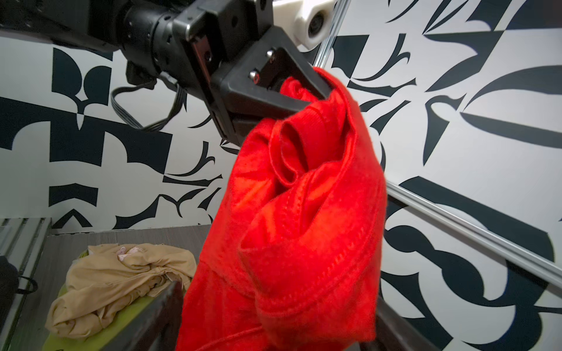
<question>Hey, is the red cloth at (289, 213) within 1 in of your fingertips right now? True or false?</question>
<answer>False.</answer>
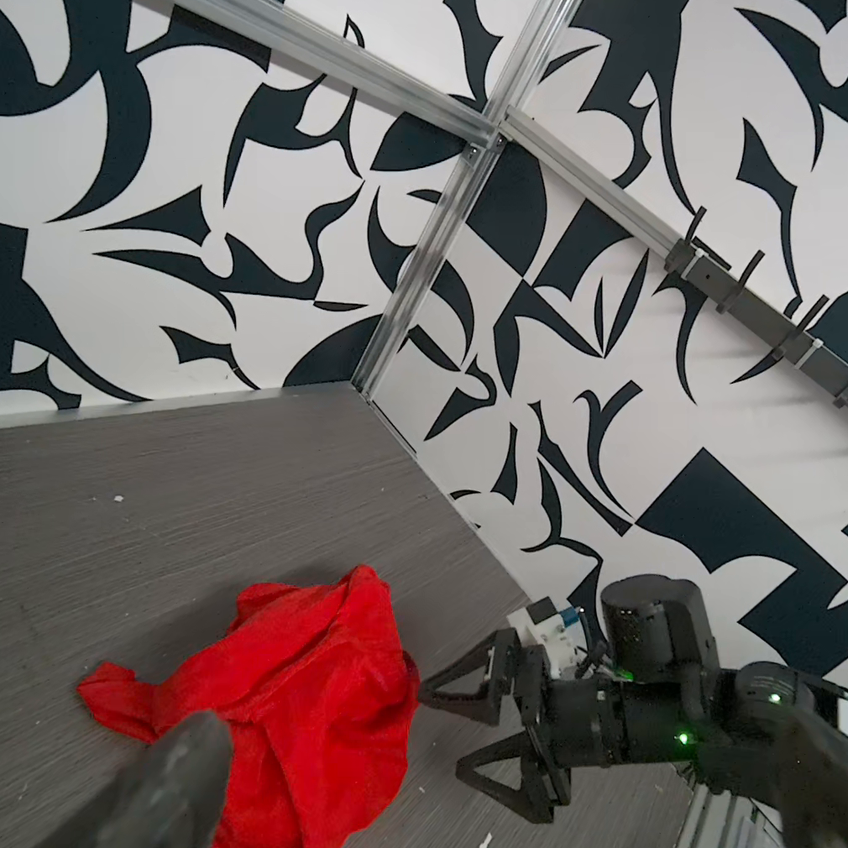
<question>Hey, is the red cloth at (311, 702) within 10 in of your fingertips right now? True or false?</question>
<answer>False.</answer>
